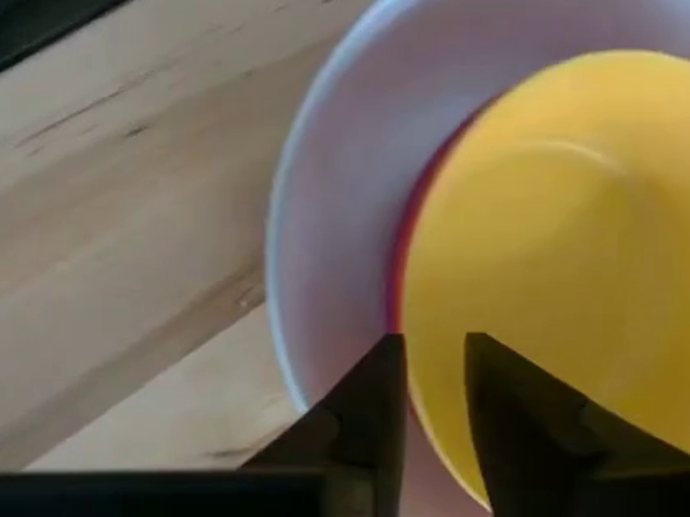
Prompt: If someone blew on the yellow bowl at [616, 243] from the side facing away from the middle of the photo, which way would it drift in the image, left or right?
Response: left

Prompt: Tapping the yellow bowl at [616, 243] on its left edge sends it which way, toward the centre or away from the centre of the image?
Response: away from the centre

